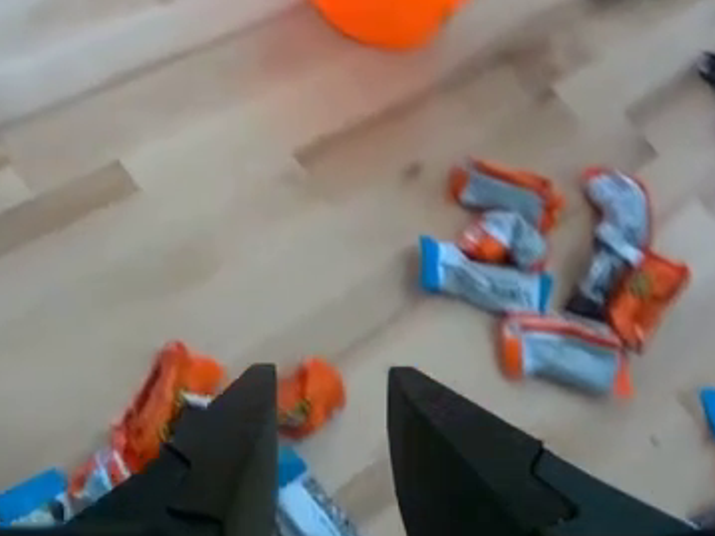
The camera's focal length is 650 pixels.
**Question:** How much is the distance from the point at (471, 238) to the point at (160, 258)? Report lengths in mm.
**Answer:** approximately 188 millimetres

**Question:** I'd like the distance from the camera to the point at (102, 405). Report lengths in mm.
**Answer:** approximately 304 millimetres

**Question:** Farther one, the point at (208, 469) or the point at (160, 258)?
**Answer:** the point at (160, 258)

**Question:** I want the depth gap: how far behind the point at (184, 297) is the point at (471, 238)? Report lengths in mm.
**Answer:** approximately 68 millimetres

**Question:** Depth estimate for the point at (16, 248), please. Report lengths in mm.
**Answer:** approximately 317 millimetres

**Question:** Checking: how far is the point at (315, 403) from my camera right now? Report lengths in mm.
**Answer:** approximately 329 millimetres

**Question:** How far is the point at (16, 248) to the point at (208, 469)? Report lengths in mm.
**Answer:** approximately 300 millimetres

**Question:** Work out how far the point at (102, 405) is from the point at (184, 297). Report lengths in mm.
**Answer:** approximately 71 millimetres

